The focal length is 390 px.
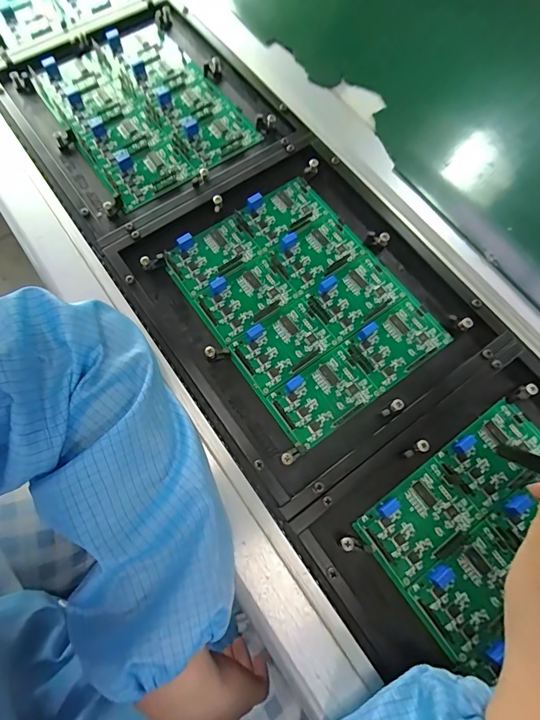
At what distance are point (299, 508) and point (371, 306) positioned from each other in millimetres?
170

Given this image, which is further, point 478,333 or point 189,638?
point 478,333

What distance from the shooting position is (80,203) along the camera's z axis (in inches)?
12.45

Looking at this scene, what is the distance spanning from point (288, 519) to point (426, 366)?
159 millimetres

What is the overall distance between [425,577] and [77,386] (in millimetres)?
255

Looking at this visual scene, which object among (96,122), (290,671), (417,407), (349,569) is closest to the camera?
(290,671)

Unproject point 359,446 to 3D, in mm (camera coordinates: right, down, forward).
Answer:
(63, 61, 285)

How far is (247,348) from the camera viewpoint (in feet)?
1.009

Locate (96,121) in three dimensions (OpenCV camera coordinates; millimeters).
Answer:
(-165, -226, 344)

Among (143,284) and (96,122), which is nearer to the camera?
(143,284)

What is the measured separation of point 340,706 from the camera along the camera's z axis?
236 mm

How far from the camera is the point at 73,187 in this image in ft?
1.035

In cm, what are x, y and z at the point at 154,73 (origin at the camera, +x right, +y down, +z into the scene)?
(-12.0, -29.7, 37.9)

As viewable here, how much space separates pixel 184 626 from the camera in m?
0.208

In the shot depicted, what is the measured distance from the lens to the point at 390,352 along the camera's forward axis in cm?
31.8

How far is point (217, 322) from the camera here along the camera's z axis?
1.021 ft

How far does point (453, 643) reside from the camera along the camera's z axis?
261 mm

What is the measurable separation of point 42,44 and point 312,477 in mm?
475

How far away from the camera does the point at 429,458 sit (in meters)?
0.297

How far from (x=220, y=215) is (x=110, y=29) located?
0.238 meters

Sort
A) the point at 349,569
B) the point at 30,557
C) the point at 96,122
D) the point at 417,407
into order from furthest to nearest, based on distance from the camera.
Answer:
the point at 30,557, the point at 96,122, the point at 417,407, the point at 349,569

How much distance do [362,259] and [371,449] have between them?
0.162m

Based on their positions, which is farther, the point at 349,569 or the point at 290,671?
the point at 349,569
